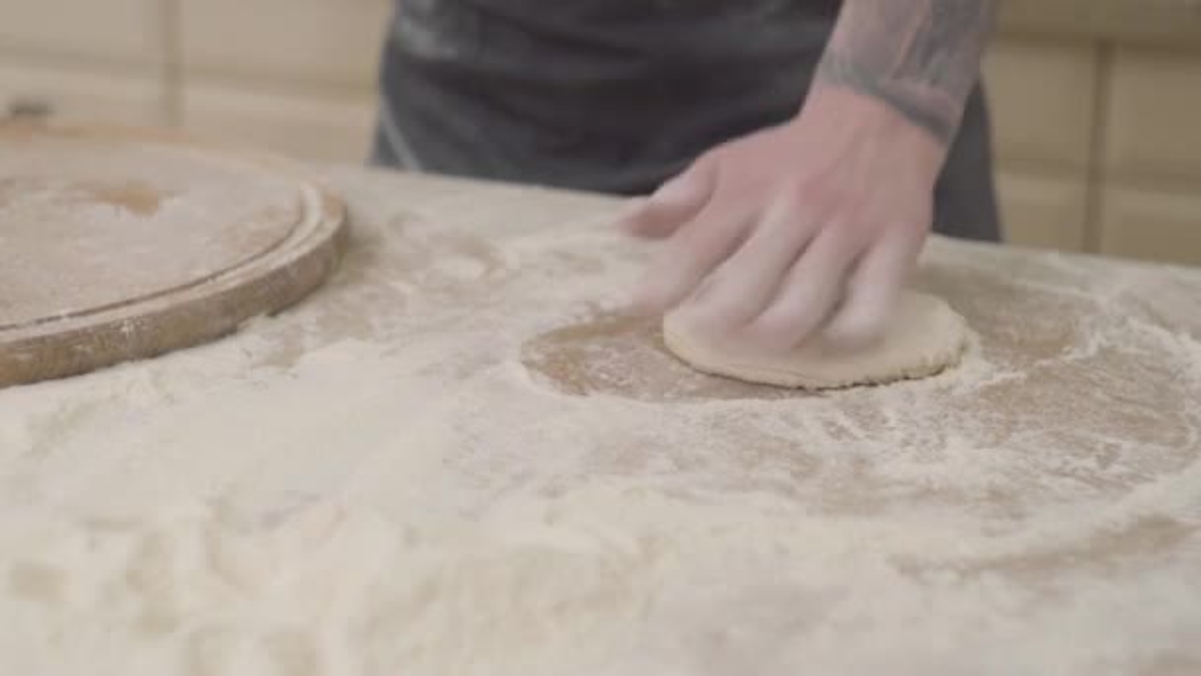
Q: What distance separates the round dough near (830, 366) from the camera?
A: 117 cm.
